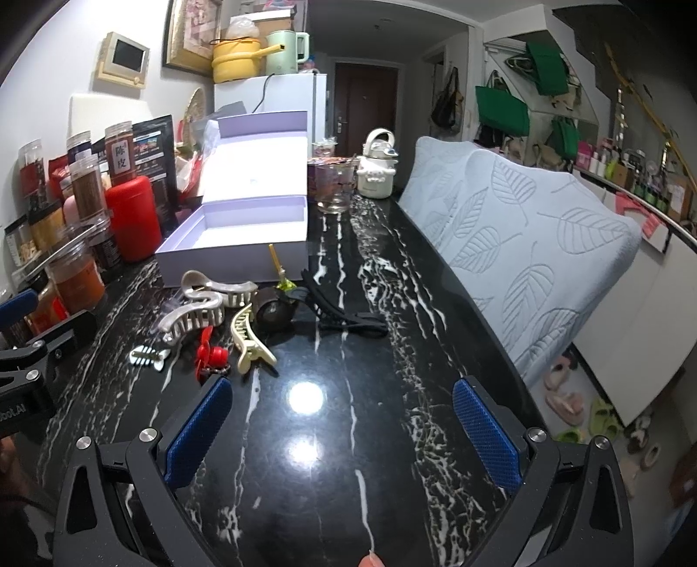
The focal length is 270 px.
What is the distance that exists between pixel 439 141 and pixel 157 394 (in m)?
1.122

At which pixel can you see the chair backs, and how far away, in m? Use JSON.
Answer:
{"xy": [523, 227], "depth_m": 0.384}

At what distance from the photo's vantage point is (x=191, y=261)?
12.64 inches

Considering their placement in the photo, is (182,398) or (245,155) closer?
(182,398)

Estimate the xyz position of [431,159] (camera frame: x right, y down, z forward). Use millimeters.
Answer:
(336, -529, 891)

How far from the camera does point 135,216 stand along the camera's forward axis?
0.359 meters

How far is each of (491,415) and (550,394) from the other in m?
1.245

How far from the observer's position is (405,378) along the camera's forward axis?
23.7 cm

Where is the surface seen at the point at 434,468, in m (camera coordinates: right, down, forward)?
(0.069, 0.129, 0.164)

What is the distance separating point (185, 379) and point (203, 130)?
29.94 inches

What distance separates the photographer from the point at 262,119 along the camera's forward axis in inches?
20.56

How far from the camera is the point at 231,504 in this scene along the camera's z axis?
134 mm

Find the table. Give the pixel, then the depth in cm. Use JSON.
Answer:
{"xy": [392, 305], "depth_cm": 32.4}

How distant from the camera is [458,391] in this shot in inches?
4.12

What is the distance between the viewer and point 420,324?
299 millimetres

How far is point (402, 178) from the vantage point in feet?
11.657

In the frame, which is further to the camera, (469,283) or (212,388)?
(469,283)

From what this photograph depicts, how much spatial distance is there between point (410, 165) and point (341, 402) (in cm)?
368.7

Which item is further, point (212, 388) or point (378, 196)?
point (378, 196)
